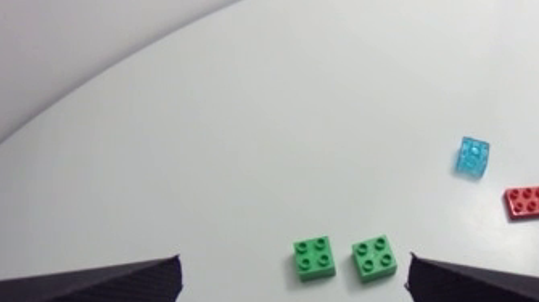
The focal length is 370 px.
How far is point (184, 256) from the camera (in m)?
0.346
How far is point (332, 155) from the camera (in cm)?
39.4
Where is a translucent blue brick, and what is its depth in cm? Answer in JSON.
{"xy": [472, 164], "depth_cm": 34.2}
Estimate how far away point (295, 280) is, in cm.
31.4
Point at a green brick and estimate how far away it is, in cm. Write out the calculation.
Location: (314, 257)
Edges: (294, 262), (332, 255)
Apparent size = √((332 − 294)² + (262 − 255)²) = 39 px
Physical size ≈ 3.3 cm
Depth = focal length × physical size / apparent size = 370 × 3.3 / 39 = 31.3 cm
